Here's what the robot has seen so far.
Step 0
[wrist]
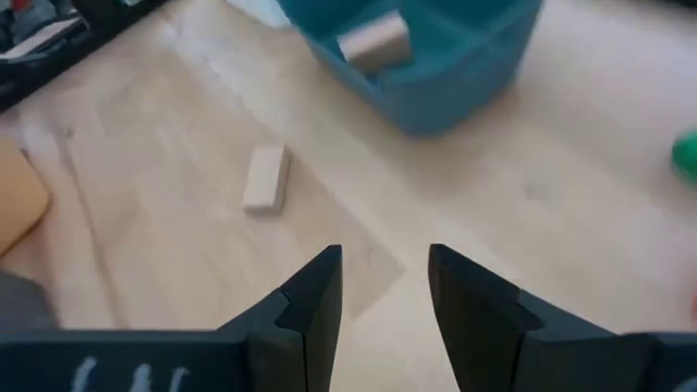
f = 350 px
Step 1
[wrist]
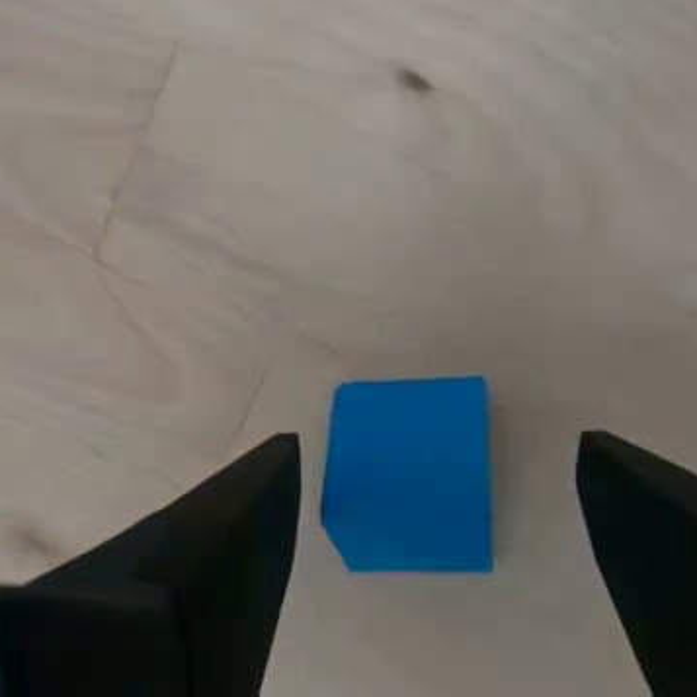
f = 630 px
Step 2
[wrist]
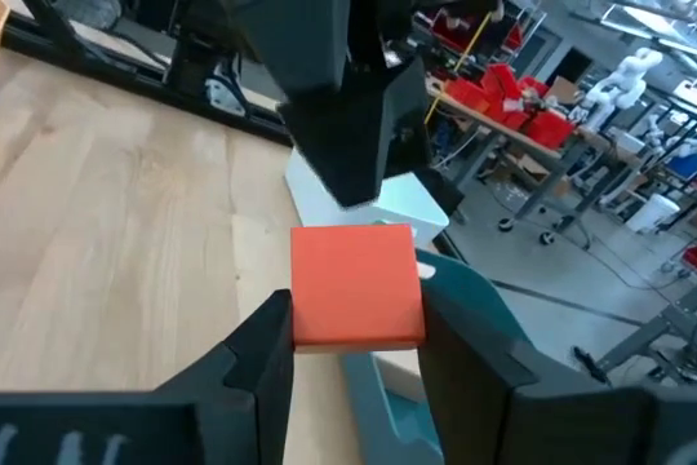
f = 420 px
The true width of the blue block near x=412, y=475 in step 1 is 3.0 cm.
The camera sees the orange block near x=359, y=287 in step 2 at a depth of 9.7 cm.
